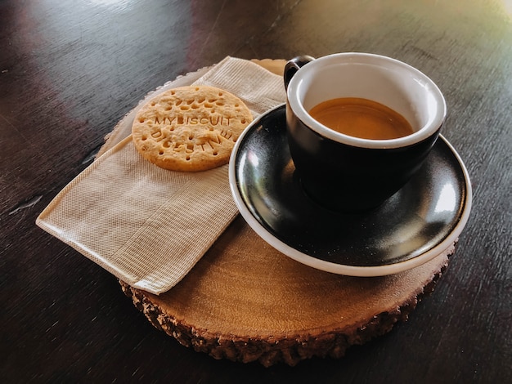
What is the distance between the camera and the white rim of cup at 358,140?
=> around 32.6 centimetres
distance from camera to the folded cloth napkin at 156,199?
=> around 39.5 centimetres
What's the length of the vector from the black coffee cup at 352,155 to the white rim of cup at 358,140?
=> around 0.8 centimetres
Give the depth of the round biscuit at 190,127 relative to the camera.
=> around 42.8 centimetres
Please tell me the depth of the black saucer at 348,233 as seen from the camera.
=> around 36.1 centimetres
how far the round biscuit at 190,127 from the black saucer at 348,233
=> around 12.8 centimetres
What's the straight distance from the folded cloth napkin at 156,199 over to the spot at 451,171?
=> around 16.8 centimetres
